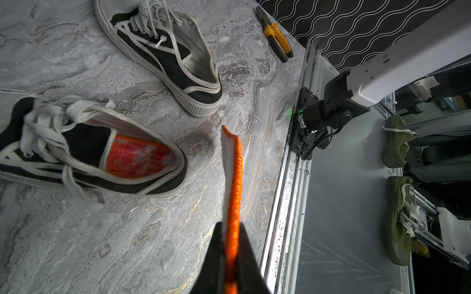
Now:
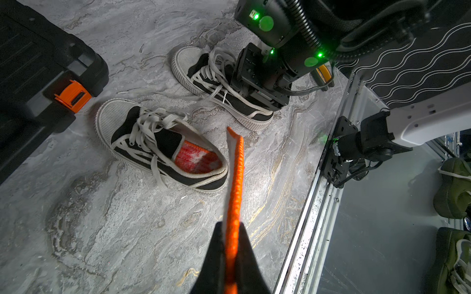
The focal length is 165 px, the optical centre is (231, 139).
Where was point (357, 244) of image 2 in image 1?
[328, 210]
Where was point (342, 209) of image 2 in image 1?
[312, 180]
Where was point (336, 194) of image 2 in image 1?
[306, 166]
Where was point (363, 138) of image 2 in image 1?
[326, 106]
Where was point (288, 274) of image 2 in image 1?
[269, 259]
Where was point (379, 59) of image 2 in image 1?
[332, 26]
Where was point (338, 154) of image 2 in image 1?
[304, 126]
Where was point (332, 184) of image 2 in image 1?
[301, 158]
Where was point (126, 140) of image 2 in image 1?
[17, 150]
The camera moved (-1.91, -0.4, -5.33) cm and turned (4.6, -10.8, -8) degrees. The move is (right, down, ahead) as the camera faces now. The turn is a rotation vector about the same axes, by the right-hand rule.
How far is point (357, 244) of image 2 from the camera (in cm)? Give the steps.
Same point in image 1: (328, 210)
Lens distortion: small, but non-square pixels can throw off triangulation
Depth by eye ≈ 40.1 cm
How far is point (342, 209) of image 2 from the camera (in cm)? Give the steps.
Same point in image 1: (312, 180)
Lens distortion: small
Corrected for the turn = (312, 180) rotated by (-4.6, 10.8, 8) degrees = (349, 215)
Shift in x = 349 − 342 = 7 px, too small to triangulate
Depth by eye ≈ 41.4 cm
